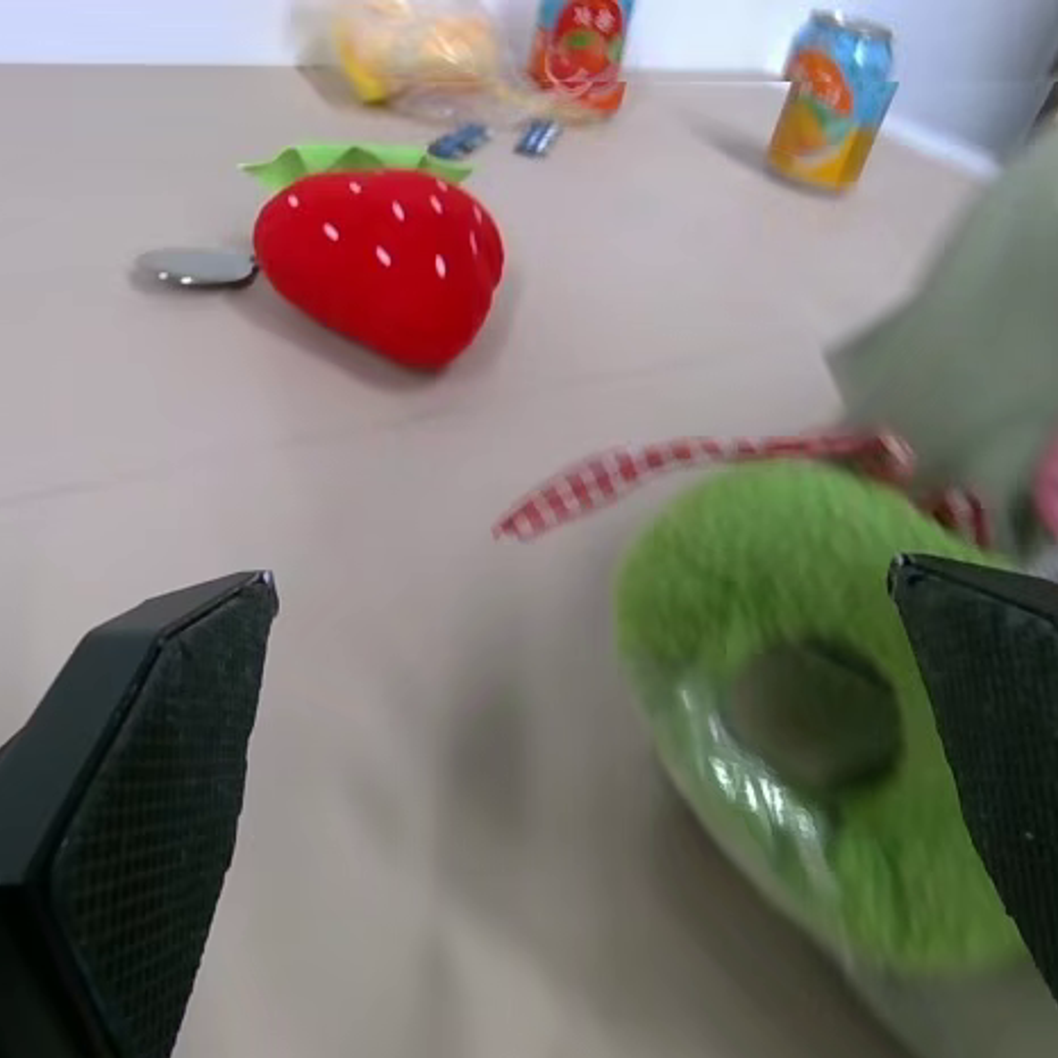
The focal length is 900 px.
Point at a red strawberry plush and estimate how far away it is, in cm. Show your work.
Position in the image: (389, 255)
Endpoints: (276, 197), (490, 307)
Size in the image = sqrt((490 - 276)^2 + (307 - 197)^2) = 241 px
Real size: about 8.2 cm
Distance from the camera = focal length * real size / size in the image = 900 * 8.2 / 241 = 30.6 cm
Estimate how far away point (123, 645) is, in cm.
7.6
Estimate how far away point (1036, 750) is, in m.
0.076
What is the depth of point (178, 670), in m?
0.076
